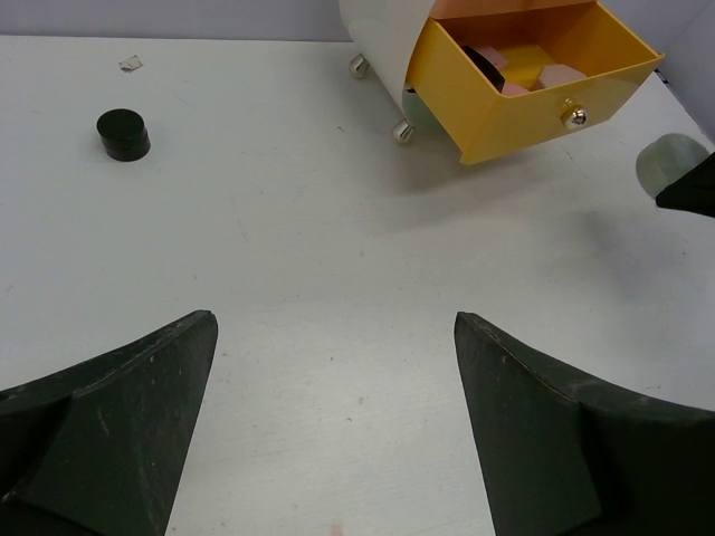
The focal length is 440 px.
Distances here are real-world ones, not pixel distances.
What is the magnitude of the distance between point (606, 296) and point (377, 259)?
266 mm

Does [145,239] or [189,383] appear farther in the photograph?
[145,239]

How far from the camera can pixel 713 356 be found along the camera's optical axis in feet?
1.571

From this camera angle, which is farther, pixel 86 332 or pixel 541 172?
pixel 541 172

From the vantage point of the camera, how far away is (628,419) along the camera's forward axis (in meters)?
0.058

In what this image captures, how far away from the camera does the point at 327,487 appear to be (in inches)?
13.75

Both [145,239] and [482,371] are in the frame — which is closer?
[482,371]

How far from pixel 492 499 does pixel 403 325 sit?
0.318 metres

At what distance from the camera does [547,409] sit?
0.080 meters

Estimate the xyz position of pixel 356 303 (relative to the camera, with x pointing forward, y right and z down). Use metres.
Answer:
(0.432, 0.008, 0.030)

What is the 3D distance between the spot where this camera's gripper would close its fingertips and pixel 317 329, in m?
0.266

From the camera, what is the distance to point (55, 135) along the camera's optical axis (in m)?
0.460

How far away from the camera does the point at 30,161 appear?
440mm

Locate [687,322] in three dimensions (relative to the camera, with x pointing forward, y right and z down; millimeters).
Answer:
(495, 386, 57)

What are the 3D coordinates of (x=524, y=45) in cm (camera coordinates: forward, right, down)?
(52.2, 21.1, -27.3)

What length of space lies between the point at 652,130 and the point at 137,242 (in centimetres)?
73.5

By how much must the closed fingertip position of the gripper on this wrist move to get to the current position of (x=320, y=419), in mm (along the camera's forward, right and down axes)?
(224, -19, 109)

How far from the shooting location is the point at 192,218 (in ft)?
1.457

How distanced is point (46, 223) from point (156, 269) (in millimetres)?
116

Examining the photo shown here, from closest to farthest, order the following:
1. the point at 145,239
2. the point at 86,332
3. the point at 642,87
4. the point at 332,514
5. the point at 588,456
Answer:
the point at 588,456, the point at 332,514, the point at 86,332, the point at 145,239, the point at 642,87

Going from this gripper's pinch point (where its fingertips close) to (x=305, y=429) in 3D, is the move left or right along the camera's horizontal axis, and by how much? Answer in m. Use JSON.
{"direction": "left", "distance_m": 0.031}

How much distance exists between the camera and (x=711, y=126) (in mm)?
731

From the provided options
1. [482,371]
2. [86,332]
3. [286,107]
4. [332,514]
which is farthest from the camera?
[286,107]

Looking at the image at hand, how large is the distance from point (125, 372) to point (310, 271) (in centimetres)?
34.7

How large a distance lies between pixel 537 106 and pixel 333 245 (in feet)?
0.751

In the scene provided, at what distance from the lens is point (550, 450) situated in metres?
0.079

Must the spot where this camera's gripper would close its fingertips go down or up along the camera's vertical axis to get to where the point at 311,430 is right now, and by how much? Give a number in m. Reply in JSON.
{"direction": "down", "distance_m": 0.116}
